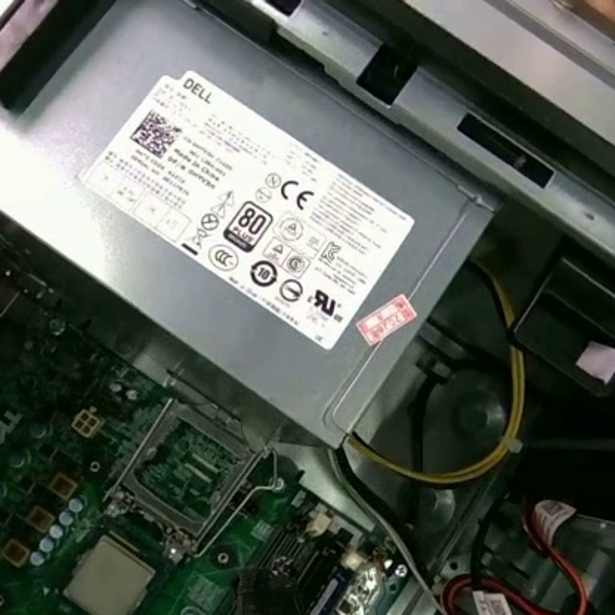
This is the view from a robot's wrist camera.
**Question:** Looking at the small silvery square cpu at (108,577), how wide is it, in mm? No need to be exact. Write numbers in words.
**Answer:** Thirty-four millimetres

